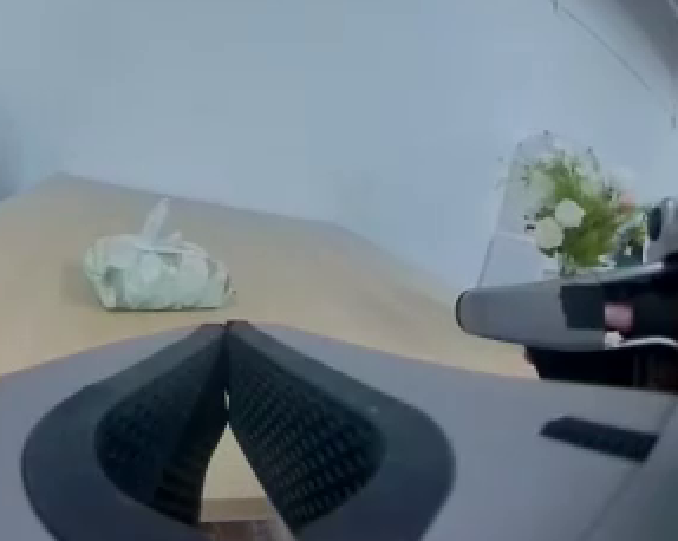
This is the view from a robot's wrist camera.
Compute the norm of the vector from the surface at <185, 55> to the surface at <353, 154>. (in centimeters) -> 68.7
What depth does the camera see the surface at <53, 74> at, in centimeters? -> 70.5
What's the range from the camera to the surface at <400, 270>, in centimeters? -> 91.8
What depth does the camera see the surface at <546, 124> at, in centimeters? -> 177.5
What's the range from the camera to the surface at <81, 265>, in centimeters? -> 38.7
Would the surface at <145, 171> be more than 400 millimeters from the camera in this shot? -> yes
